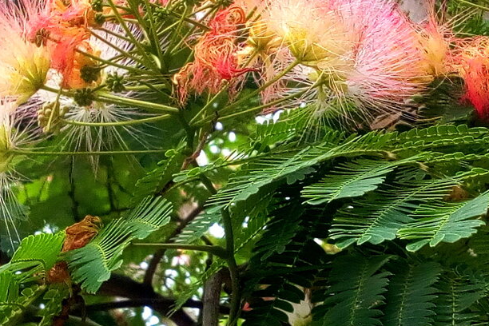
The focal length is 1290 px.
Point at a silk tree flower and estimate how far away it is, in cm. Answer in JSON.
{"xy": [339, 48], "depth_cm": 45.3}
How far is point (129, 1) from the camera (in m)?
0.43
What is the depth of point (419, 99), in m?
0.48
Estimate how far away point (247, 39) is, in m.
0.45
